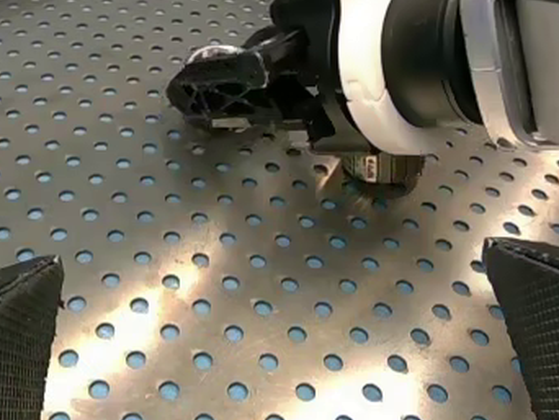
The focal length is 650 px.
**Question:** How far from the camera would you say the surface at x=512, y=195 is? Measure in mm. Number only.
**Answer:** 278

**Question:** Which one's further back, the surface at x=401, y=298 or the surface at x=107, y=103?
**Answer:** surface at x=107, y=103

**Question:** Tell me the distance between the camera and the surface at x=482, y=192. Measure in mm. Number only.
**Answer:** 277

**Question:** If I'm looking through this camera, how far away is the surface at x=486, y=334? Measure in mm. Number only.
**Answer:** 227

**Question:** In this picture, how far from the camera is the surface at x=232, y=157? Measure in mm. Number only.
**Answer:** 269

